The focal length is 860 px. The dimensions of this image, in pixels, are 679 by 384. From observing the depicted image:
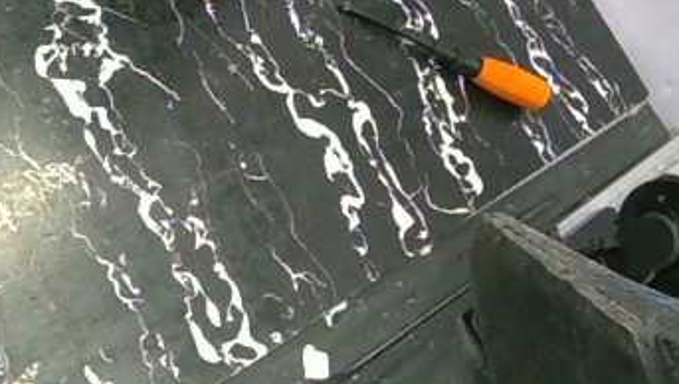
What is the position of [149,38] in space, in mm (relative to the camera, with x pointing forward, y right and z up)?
(517, -118, 95)

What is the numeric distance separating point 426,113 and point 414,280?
13.0 centimetres

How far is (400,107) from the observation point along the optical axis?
0.627 metres

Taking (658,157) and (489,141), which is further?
(658,157)

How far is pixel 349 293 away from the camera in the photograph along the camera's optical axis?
548 millimetres

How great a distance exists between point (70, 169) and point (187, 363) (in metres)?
0.124

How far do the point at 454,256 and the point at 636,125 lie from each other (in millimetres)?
281

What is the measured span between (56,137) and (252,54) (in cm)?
15.4

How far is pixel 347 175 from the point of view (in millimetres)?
576

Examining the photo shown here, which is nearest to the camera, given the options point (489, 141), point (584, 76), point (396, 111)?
point (396, 111)

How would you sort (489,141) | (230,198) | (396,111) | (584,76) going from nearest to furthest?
(230,198) < (396,111) < (489,141) < (584,76)

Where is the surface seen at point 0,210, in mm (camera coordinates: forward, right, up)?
(429, -176, -10)

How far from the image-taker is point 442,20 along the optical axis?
0.687m

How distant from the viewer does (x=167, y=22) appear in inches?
20.85

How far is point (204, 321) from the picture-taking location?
48.1 centimetres

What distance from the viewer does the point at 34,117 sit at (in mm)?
456

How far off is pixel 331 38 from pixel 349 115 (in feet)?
0.195

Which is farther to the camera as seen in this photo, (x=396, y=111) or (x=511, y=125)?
(x=511, y=125)

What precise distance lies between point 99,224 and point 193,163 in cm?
7.4

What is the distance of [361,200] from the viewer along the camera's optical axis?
576 millimetres

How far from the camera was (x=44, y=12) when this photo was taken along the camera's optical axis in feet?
1.572

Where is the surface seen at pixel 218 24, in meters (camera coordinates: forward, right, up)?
(0.552, -0.080, 0.110)
